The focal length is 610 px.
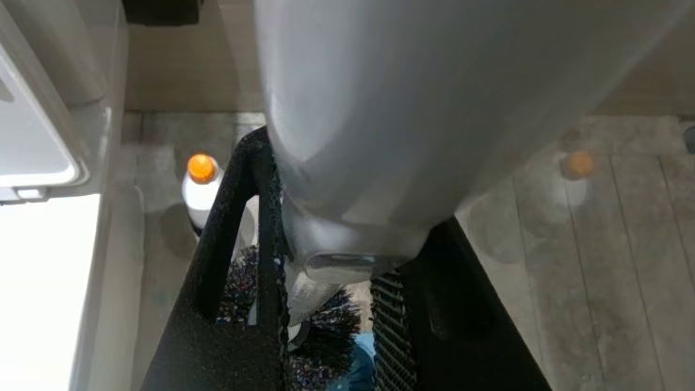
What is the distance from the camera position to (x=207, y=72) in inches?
36.99

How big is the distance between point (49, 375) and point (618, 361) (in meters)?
0.773

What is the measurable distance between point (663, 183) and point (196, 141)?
77.3 cm

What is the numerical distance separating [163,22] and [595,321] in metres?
0.745

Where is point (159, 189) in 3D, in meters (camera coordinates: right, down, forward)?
(-0.315, -0.010, 0.982)

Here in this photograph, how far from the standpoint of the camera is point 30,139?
0.434m

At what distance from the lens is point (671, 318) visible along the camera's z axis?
3.129 ft

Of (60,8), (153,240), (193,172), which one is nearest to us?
(60,8)

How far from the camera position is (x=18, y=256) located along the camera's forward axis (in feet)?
1.634

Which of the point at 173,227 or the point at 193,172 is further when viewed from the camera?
the point at 173,227

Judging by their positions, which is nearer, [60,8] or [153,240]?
[60,8]

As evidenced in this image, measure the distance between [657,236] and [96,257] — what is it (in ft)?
2.804

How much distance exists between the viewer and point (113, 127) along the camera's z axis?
57.2 cm

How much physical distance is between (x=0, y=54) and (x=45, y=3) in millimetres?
66

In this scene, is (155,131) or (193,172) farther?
(155,131)

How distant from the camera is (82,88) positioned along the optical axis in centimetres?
50.9

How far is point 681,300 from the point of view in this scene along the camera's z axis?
38.09 inches

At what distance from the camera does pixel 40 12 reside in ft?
1.331

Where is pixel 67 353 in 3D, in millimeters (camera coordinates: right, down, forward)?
(-234, 132, 481)

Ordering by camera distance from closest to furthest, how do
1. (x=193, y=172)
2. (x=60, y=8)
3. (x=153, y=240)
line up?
1. (x=60, y=8)
2. (x=193, y=172)
3. (x=153, y=240)

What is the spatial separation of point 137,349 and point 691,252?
85.6 cm

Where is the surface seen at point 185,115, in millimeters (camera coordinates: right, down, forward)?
(-287, -143, 1044)

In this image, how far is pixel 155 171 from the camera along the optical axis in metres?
0.995
